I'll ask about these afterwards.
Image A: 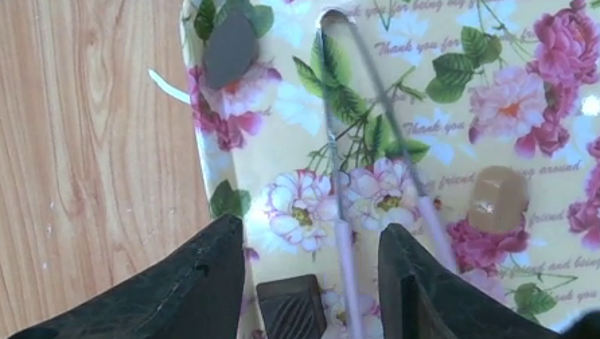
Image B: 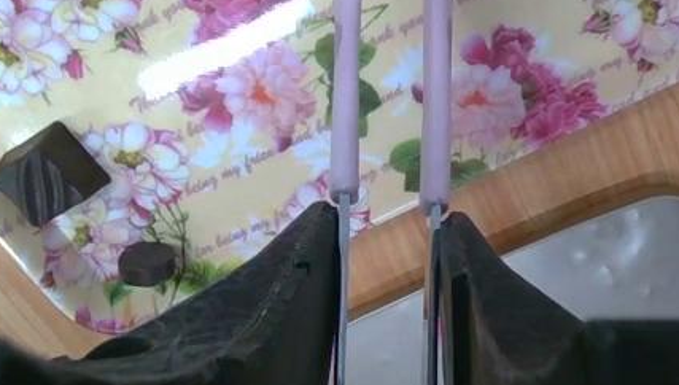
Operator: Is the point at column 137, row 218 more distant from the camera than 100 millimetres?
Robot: Yes
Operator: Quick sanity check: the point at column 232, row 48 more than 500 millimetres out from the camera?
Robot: No
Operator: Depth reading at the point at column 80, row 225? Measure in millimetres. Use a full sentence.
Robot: From the viewpoint of this photo, the point at column 80, row 225 is 257 millimetres away.
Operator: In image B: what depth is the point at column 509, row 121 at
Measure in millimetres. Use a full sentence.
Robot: The point at column 509, row 121 appears at a camera distance of 221 millimetres.
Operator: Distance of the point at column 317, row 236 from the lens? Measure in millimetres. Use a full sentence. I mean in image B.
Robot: The point at column 317, row 236 lies at roughly 127 millimetres from the camera.
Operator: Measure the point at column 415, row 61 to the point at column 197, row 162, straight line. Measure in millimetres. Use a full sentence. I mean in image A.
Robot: The Euclidean distance from the point at column 415, row 61 to the point at column 197, row 162 measures 104 millimetres.
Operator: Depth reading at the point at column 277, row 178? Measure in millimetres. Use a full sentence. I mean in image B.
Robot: The estimated depth of the point at column 277, row 178 from the camera is 241 millimetres.
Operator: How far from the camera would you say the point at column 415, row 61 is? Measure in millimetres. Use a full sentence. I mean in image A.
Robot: The estimated depth of the point at column 415, row 61 from the camera is 241 millimetres.
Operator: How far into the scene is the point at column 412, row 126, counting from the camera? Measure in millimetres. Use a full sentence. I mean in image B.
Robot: The distance between the lens and the point at column 412, row 126 is 228 millimetres.
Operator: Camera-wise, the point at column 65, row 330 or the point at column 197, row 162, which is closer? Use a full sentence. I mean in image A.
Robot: Of the point at column 65, row 330 and the point at column 197, row 162, the shallower in depth is the point at column 65, row 330.
